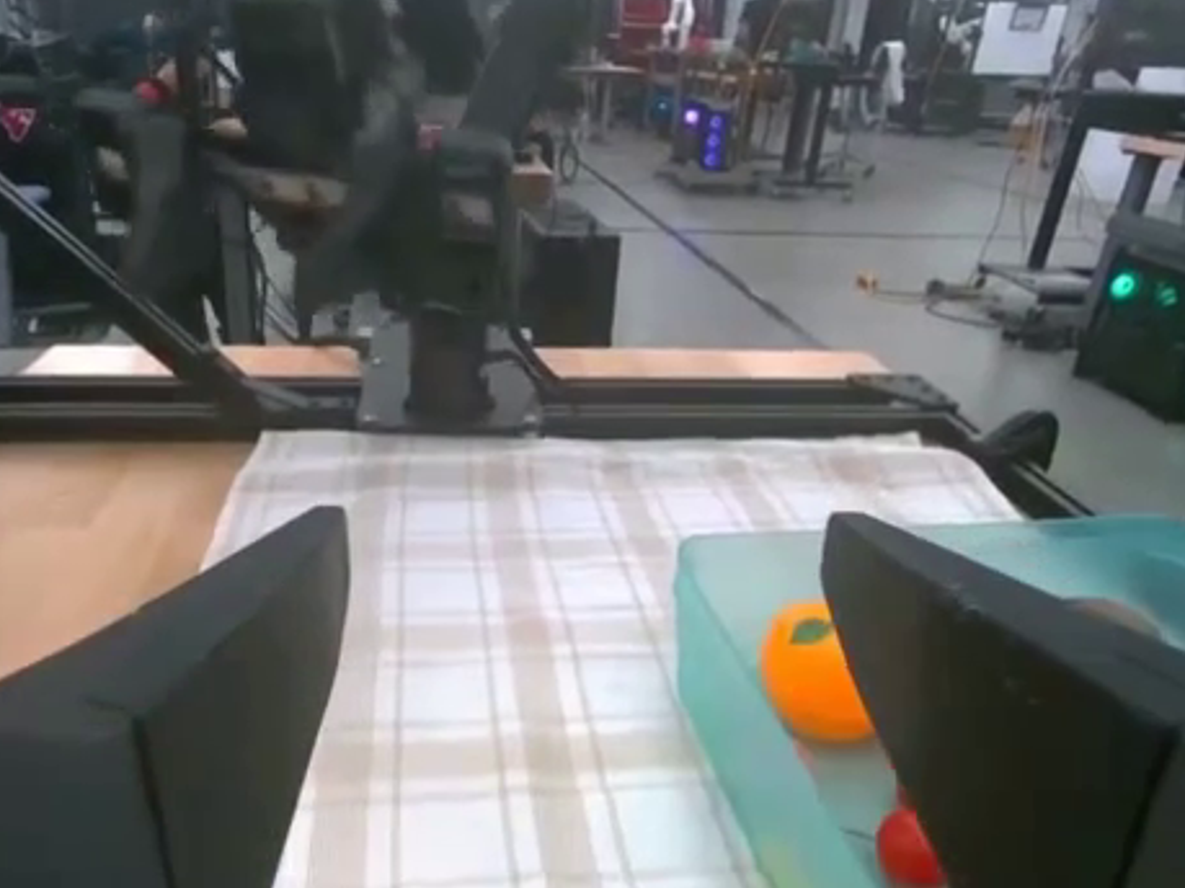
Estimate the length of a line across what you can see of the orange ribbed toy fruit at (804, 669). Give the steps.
Physical size ≈ 5.3 cm
Edges: (783, 611), (832, 742)
Apparent size = √((832 - 783)² + (742 - 611)²) = 140 px
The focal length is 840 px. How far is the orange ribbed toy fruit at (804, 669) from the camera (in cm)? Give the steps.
Depth = focal length · physical size / apparent size = 840 · 5.3 / 140 = 31.8 cm
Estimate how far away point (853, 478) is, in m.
0.550
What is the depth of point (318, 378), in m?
0.646
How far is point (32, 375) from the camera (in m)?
0.620
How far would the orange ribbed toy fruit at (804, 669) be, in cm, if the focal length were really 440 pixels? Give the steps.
Depth = focal length · physical size / apparent size = 440 · 5.3 / 140 = 16.7 cm
